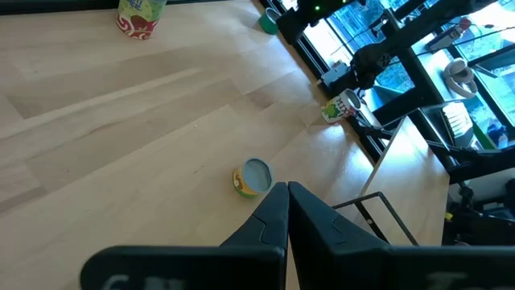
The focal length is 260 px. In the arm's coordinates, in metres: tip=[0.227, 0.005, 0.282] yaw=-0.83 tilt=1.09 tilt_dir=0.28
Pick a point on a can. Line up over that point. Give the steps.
Can: pixel (138, 14)
Going straight down, the gripper lands at: (107, 268)
Offset right in the image ≈ -0.074 m (measured in the arm's xy plane; from this camera angle, the point appears right of the landing spot)
Offset up in the image ≈ 0.358 m
Image right, in the arm's axes = (cos(yaw), sin(yaw)) = (cos(-0.83), sin(-0.83)) = (0.675, -0.738)
Image up, in the arm's axes = (-sin(yaw), cos(yaw)) = (0.738, 0.675)
Move = offset right × image right + offset up × image up = -0.074 × (0.675, -0.738) + 0.358 × (0.738, 0.675) = (0.214, 0.296) m
Goal = tip + move = (0.227, 0.005) + (0.214, 0.296) = (0.441, 0.301) m
Length of the move = √(0.214² + 0.296²) = 0.365 m
Lined up before moving (within 0.02 m)? 0.365 ≥ 0.02, so no
